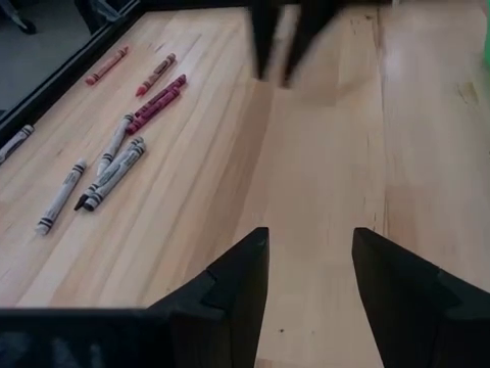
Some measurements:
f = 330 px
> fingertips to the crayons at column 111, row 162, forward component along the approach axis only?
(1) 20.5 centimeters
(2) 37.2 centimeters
(1) 20.5 centimeters
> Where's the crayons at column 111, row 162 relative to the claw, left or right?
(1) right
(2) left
(2) left
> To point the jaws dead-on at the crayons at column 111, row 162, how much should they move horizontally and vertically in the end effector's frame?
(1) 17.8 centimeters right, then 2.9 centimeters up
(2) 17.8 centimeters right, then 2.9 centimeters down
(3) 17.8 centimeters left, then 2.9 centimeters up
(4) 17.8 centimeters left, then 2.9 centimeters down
(4) 17.8 centimeters left, then 2.9 centimeters down
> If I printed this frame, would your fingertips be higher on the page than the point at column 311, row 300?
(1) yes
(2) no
(1) yes
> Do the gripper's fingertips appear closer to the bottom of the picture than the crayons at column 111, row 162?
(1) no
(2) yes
(2) yes
